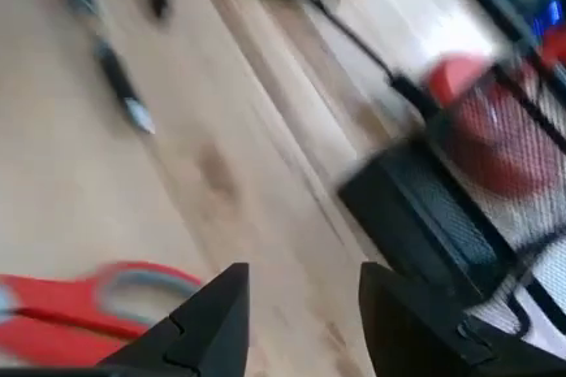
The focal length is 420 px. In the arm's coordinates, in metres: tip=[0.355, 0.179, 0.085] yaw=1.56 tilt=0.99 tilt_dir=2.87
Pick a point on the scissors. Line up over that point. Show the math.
Scissors: at (17, 303)
Spot straight below the gripper: (213, 360)
Error right in the image ~ -0.079 m
Error up in the image ~ 0.010 m
Image right, in the arm's axes = (cos(yaw), sin(yaw)) = (cos(1.56), sin(1.56)) = (0.011, 1.000)
Image up, in the arm's axes = (-sin(yaw), cos(yaw)) = (-1.000, 0.011)
Move = error right * image right + error up * image up = -0.079 * (0.011, 1.000) + 0.010 * (-1.000, 0.011) = (-0.011, -0.079) m
New position = tip + move = (0.355, 0.179) + (-0.011, -0.079) = (0.344, 0.100) m
Length of the move = sqrt((-0.011)**2 + (-0.079)**2) = 0.080 m
Lined up already (within 0.02 m)? 0.080 >= 0.02, so no
